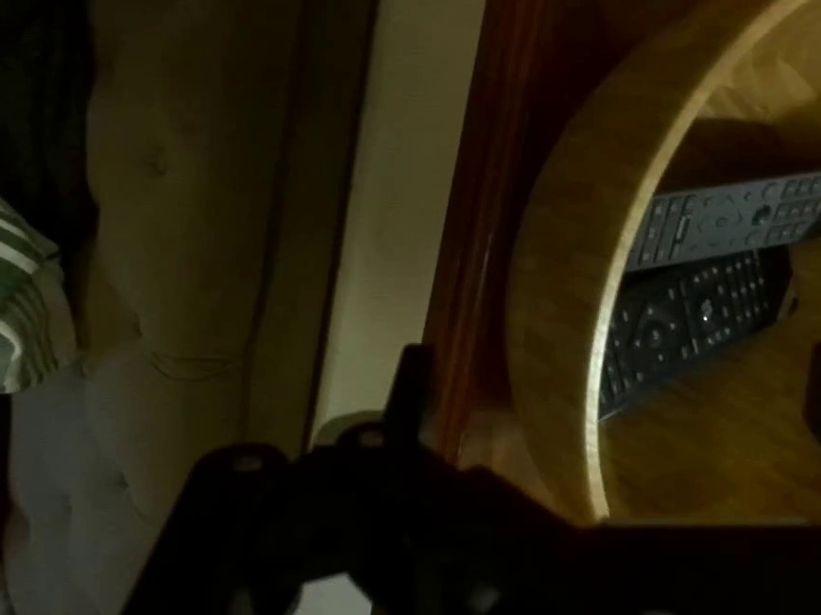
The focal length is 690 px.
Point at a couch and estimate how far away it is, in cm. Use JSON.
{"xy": [230, 13], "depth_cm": 57.8}
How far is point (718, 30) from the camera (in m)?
0.217
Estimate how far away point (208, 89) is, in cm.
59.1
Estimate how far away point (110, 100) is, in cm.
66.9
